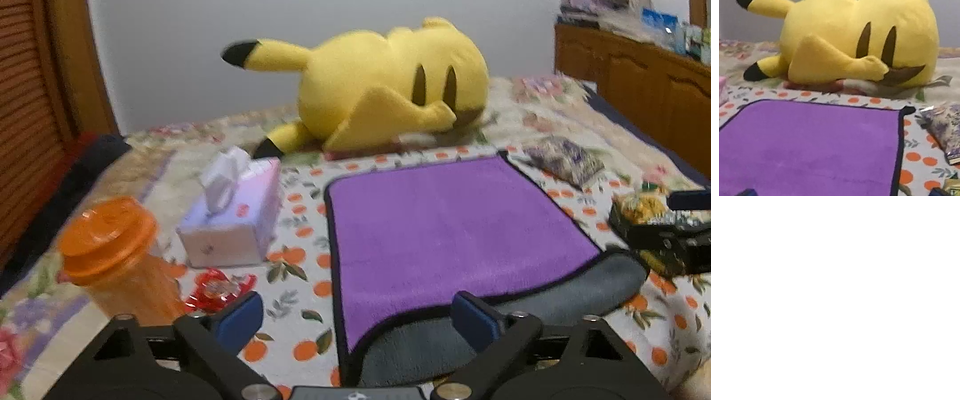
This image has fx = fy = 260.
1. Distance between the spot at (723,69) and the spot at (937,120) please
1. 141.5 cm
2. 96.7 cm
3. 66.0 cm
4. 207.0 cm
3
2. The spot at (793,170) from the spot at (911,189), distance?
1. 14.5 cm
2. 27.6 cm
1
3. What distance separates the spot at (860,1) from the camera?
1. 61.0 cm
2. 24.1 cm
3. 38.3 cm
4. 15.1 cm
1
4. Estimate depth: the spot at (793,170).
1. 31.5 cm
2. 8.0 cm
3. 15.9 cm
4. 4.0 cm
1
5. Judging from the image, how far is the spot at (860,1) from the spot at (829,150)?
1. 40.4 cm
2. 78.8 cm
1
